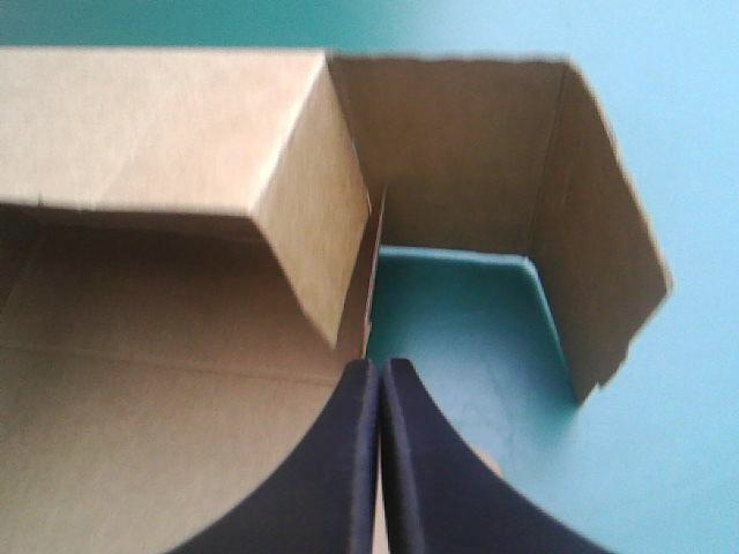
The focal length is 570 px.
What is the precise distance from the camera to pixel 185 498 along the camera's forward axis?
0.334m

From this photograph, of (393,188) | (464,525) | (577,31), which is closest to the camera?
(464,525)

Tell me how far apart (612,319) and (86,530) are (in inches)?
12.27

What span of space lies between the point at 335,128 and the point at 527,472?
0.722ft

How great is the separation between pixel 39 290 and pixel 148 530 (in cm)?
19.1

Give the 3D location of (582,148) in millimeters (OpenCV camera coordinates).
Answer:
(101, -48, 271)

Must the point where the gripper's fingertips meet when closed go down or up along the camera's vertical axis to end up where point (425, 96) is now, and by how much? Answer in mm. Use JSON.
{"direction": "up", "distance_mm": 109}

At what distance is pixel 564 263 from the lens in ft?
1.062

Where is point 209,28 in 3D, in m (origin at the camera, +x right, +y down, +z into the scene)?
(-0.149, -0.209, 0.539)

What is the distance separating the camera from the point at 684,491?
0.316 metres

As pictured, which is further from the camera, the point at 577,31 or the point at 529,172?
the point at 577,31

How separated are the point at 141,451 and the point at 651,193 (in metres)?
0.379

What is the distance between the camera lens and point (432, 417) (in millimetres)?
93

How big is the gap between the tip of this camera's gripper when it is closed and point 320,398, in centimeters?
24.3

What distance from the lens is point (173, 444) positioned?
34.9 cm

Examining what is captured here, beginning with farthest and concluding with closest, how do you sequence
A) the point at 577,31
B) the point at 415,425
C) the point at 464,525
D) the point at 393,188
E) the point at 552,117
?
the point at 577,31, the point at 393,188, the point at 552,117, the point at 415,425, the point at 464,525

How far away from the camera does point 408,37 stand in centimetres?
50.3

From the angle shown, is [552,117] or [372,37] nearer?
[552,117]

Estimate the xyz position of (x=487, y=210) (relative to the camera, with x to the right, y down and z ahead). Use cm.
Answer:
(7.3, -2.4, 34.6)

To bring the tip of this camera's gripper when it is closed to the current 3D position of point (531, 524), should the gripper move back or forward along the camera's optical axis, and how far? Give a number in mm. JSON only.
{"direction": "back", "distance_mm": 58}

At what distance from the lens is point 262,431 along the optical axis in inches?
13.79

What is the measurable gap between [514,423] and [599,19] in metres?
0.353

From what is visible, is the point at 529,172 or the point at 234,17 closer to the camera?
the point at 529,172

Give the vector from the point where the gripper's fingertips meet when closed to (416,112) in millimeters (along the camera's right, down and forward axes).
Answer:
(23, -103, 170)

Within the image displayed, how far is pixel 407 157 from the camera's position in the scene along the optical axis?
1.053 feet

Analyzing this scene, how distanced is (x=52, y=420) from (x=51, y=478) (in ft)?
0.117

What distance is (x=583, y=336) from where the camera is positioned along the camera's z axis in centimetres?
31.9
